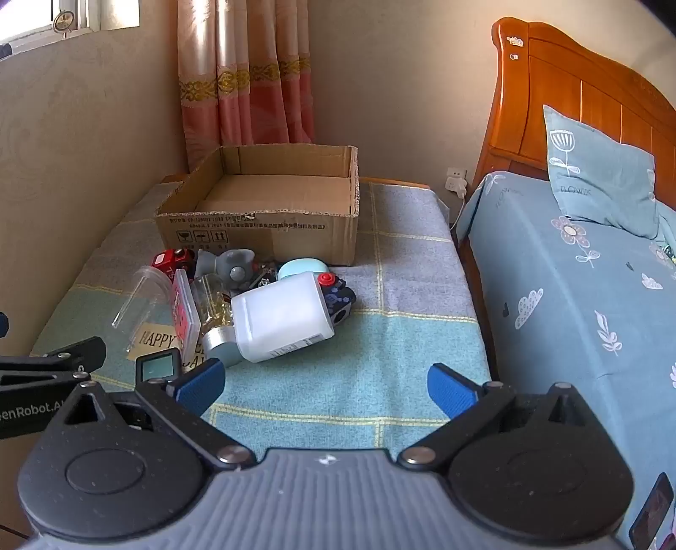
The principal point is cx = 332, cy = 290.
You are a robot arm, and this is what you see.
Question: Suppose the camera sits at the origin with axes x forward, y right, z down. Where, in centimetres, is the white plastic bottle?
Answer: (27.4, -4.1, 2.5)

